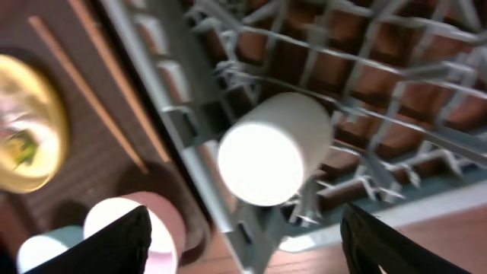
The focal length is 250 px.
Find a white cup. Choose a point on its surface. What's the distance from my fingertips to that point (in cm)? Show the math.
Where the fingertips would meet: at (240, 226), depth ≈ 9.5 cm
White cup: at (275, 145), depth ≈ 14.3 cm
Forward = object depth - fingertip depth = 14.3 - 9.5 = 4.8 cm
Right of the fingertips ≈ 2.0 cm
Down from the fingertips ≈ -2.9 cm
Total distance = √(forward² + right² + down²) = √(4.8² + 2.0² + (-2.9)²) = 6.0 cm
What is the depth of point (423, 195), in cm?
20.6
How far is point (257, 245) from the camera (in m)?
0.190
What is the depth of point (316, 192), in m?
0.246
